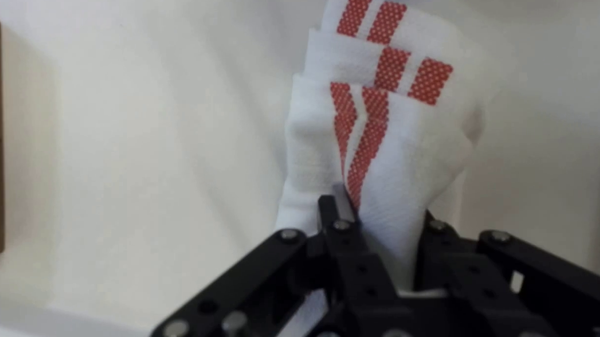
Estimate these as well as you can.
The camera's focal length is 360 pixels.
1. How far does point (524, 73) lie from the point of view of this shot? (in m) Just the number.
0.162
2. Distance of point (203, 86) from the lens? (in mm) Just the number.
195
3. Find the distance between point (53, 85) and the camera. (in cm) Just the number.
21.5
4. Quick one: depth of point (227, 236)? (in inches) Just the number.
7.9
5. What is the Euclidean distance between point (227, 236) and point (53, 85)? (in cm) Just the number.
13.8
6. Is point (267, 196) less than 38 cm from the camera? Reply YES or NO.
YES
